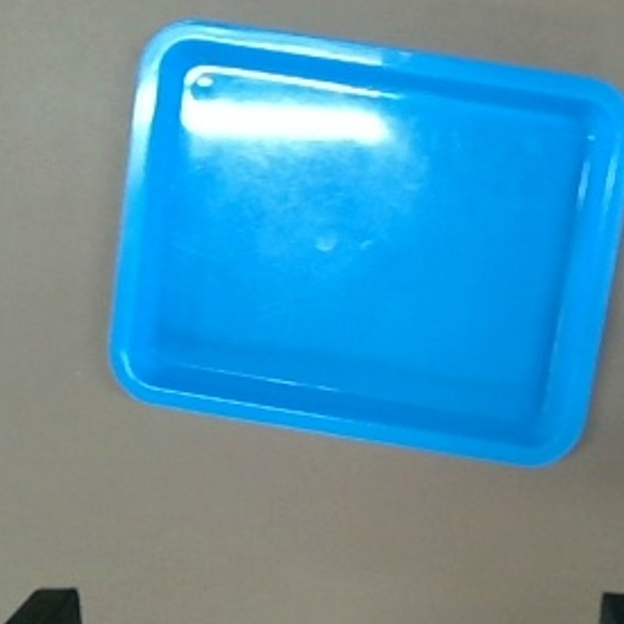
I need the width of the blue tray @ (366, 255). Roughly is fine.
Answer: About 33 cm
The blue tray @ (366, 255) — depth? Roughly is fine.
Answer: About 62 cm
